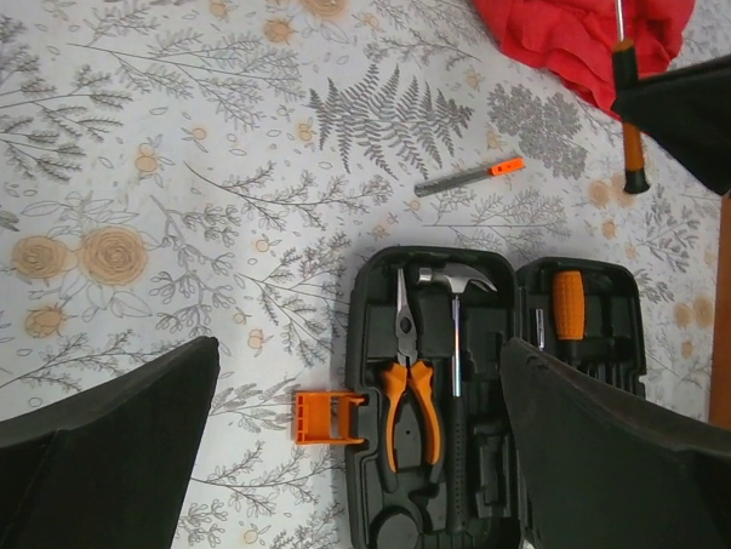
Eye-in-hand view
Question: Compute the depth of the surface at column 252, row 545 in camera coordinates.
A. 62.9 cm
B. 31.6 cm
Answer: B

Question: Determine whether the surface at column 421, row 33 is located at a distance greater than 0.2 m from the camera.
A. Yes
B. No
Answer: A

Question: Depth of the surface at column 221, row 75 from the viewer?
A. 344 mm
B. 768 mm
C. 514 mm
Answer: A

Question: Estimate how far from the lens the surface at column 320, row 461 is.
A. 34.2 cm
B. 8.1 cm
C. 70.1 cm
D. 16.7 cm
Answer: A

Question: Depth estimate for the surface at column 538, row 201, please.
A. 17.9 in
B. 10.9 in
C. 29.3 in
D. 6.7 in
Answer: A

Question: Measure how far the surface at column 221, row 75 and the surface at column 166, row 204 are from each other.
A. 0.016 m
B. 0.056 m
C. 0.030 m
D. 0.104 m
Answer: D

